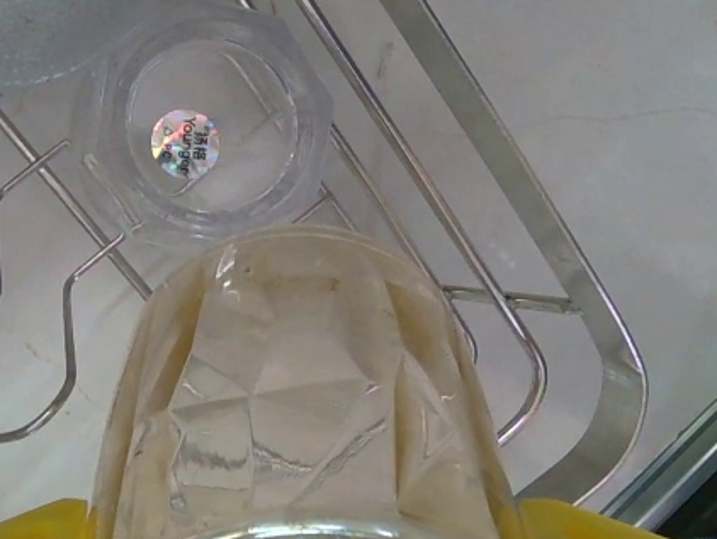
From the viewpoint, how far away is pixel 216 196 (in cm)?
18.1

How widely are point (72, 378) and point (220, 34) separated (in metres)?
0.12

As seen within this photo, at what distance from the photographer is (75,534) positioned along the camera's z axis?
0.08 meters

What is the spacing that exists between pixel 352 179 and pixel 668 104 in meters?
0.13

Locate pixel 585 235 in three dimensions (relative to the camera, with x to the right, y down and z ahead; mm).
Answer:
(86, -13, 266)

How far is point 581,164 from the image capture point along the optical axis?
260mm

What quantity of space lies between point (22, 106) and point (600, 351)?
22.8 cm

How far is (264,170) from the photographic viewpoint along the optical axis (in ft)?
0.62

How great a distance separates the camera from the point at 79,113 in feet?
0.68

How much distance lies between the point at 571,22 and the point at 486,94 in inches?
1.61

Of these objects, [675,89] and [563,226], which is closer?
[563,226]

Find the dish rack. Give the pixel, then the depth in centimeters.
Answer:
[507, 187], 25.3 centimeters

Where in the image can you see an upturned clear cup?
[203,140]

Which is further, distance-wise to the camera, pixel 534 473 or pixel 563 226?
pixel 534 473

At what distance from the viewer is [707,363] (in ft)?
0.96

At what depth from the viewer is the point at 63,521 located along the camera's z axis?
0.264ft

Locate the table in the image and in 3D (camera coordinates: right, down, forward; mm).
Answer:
[704, 56], at (131, -81, 268)

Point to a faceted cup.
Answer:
(296, 429)

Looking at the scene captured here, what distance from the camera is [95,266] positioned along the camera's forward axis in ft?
0.70

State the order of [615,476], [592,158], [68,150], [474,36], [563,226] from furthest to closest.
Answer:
1. [615,476]
2. [592,158]
3. [474,36]
4. [68,150]
5. [563,226]

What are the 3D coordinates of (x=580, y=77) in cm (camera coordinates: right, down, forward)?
(8.1, -7.0, 25.5)
